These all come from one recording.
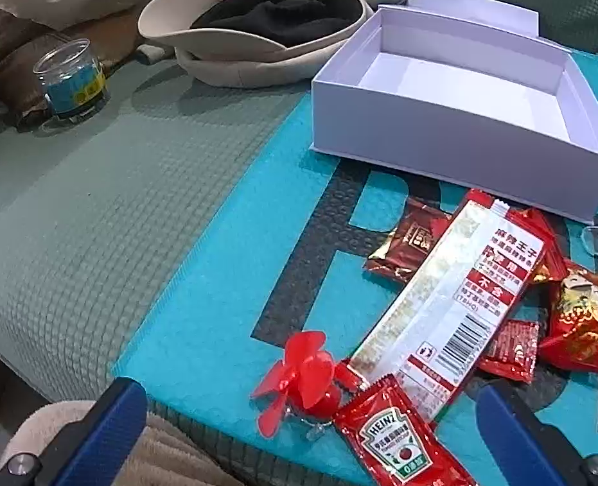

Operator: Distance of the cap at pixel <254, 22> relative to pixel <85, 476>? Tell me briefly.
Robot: Roughly 39.9cm in a straight line.
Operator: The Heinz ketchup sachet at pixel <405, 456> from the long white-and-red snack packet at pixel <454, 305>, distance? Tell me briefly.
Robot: 7.9cm
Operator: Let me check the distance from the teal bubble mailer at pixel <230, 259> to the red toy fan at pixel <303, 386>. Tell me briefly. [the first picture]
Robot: Somewhere around 10.8cm.
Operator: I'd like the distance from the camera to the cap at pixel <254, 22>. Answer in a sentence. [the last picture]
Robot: It's roughly 35.6cm from the lens.
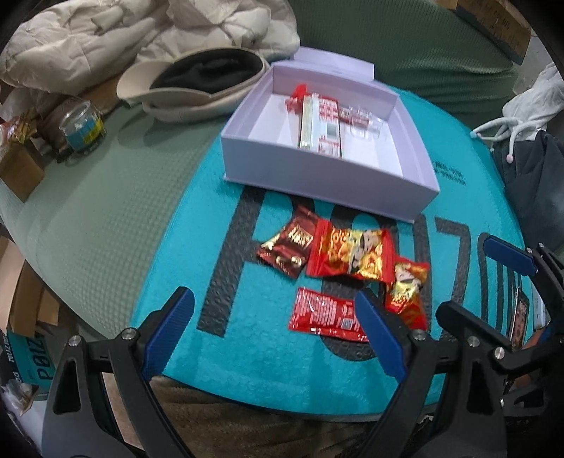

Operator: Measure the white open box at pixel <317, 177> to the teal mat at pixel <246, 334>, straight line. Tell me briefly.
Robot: Estimated: 15.5cm.
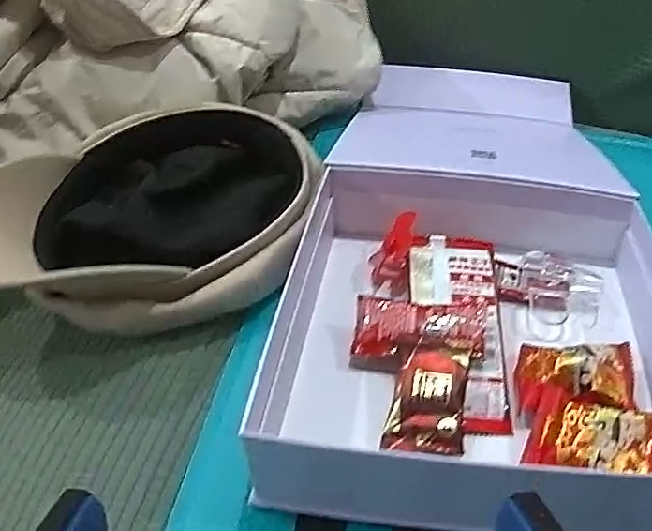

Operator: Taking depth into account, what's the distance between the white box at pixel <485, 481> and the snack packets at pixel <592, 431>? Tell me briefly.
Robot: Roughly 7.8cm in a straight line.
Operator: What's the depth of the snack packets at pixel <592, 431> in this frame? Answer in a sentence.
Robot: I'd estimate 26.0cm.
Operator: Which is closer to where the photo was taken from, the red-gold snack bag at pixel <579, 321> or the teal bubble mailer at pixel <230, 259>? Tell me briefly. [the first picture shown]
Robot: The red-gold snack bag, I think.
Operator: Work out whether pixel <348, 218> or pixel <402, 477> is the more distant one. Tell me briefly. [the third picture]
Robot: Looks like pixel <348, 218>.
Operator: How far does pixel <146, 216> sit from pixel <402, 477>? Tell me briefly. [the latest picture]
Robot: 22.9cm
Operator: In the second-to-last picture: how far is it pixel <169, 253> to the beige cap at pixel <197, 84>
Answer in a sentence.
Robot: They're about 24.3cm apart.
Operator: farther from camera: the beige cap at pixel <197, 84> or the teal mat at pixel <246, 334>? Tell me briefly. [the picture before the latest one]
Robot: Probably the beige cap.
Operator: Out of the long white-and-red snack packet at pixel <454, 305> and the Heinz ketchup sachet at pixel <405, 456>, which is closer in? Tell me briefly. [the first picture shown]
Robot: the Heinz ketchup sachet
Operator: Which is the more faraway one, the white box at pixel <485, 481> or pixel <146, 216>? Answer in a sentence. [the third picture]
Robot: Pixel <146, 216> is the more distant one.
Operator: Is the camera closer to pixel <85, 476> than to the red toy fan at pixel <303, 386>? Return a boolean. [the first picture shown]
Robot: True
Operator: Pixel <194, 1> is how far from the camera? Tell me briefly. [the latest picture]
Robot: 49.8cm, roughly.
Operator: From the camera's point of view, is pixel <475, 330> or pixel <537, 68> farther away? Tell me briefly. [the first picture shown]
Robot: Looks like pixel <537, 68>.
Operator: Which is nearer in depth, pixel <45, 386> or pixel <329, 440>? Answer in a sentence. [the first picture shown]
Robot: Pixel <329, 440> is nearer the lens.
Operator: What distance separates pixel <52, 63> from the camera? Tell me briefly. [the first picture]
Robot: Around 36.4cm.
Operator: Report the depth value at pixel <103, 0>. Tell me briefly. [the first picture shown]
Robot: 40.3cm.
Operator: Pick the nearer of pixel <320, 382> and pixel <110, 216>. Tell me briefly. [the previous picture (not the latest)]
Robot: Closer: pixel <320, 382>
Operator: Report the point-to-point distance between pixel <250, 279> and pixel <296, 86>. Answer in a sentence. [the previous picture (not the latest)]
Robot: I'd say 32.0cm.
